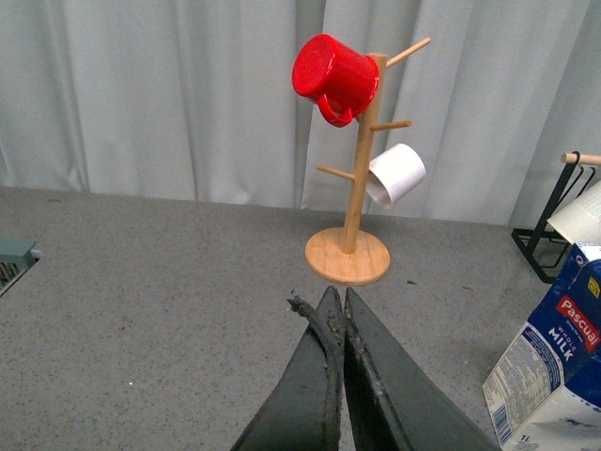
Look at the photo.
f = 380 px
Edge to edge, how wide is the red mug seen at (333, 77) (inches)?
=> Roughly 3.7 inches.
